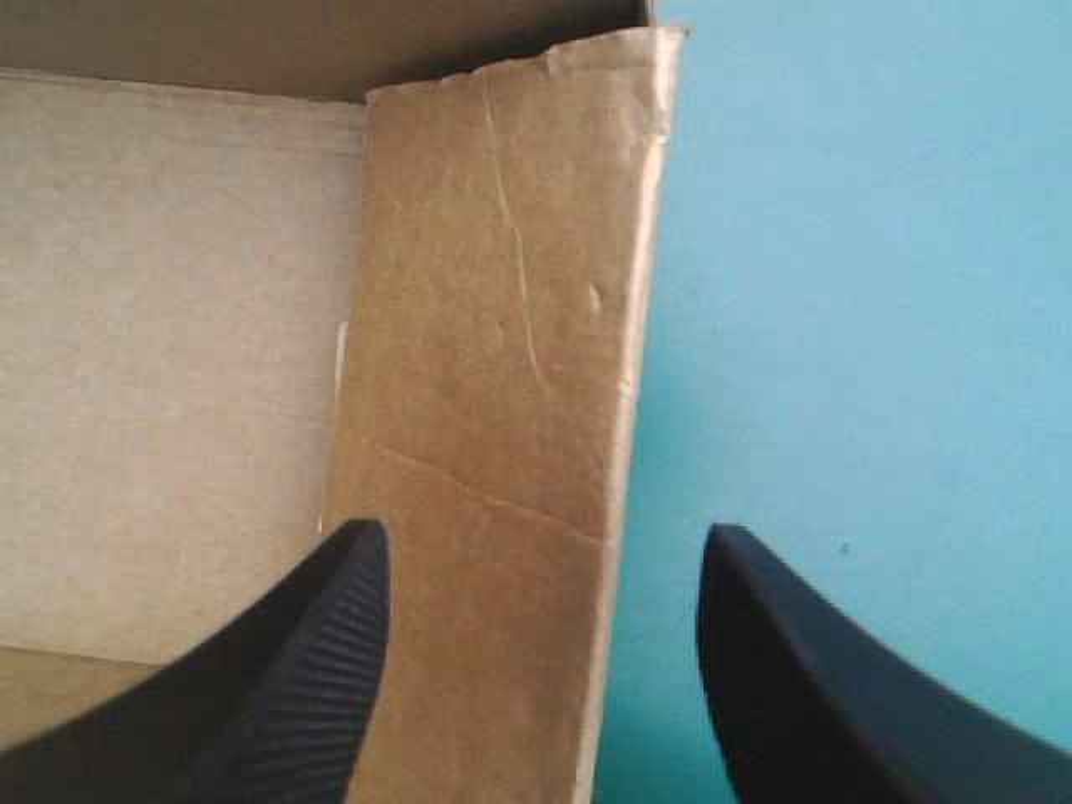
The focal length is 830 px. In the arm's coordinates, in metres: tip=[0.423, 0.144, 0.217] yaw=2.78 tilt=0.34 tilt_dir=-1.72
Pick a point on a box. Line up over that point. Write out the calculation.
Box: pixel (203, 411)
Spot straight below the gripper: (567, 461)
Error right in the image ~ -0.107 m
Error up in the image ~ 0.012 m
Image right, in the arm's axes = (cos(yaw), sin(yaw)) = (cos(2.78), sin(2.78)) = (-0.935, 0.354)
Image up, in the arm's axes = (-sin(yaw), cos(yaw)) = (-0.354, -0.935)
Move = error right * image right + error up * image up = -0.107 * (-0.935, 0.354) + 0.012 * (-0.354, -0.935) = (0.096, -0.049) m
Target = tip + move = (0.423, 0.144) + (0.096, -0.049) = (0.519, 0.095) m
Length of the move = sqrt(0.096**2 + (-0.049)**2) = 0.108 m
Lined up before the move (within 0.02 m)? 0.108 >= 0.02, so no
